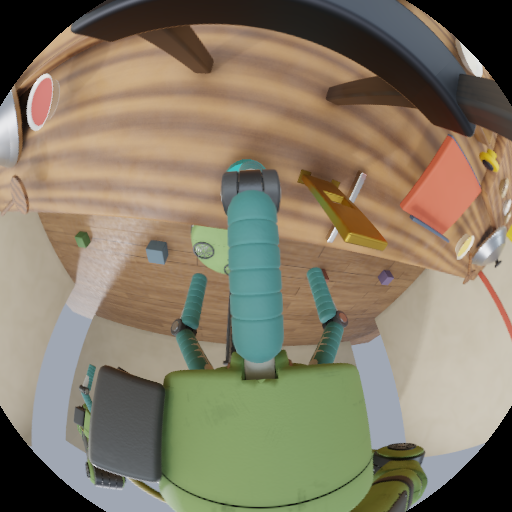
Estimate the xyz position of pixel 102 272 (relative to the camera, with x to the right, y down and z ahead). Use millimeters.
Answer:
(-1775, 191, 1524)

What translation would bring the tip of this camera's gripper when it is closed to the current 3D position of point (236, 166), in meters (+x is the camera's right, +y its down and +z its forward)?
(-0.025, -0.113, 0.083)

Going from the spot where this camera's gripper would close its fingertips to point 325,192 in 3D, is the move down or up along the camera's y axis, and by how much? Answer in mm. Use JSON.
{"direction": "up", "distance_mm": 76}

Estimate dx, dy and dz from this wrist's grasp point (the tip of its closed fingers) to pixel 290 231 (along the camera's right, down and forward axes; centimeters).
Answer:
(6.4, -4.0, 19.3)

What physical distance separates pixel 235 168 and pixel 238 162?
0.016 metres

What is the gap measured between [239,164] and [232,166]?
1.3cm

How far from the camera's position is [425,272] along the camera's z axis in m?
1.699

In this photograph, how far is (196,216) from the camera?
0.296 metres

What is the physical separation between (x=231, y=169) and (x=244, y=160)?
27mm

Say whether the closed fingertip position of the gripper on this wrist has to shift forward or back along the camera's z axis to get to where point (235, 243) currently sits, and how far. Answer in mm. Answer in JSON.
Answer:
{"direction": "back", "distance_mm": 90}

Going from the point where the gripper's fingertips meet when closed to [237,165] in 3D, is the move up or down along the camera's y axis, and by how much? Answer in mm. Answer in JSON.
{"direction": "up", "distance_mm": 114}

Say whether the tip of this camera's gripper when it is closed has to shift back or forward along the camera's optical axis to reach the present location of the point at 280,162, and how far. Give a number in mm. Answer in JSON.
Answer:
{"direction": "forward", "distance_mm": 105}

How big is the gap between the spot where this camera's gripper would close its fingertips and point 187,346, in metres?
0.084

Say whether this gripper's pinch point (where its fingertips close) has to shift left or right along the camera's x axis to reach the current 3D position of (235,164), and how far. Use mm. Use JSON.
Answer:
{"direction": "left", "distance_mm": 27}

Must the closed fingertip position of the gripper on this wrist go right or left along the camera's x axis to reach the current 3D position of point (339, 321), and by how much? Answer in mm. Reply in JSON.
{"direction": "right", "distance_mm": 58}

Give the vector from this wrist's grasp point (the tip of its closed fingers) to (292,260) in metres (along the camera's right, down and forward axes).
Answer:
(0.307, 0.043, 1.346)

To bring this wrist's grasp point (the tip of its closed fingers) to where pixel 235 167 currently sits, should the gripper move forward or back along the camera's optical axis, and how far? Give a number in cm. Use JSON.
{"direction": "forward", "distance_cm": 8.4}

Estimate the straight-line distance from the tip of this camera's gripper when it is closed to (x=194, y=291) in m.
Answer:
0.058

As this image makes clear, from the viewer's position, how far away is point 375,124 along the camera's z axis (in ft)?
0.596

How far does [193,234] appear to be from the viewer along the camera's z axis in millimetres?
985
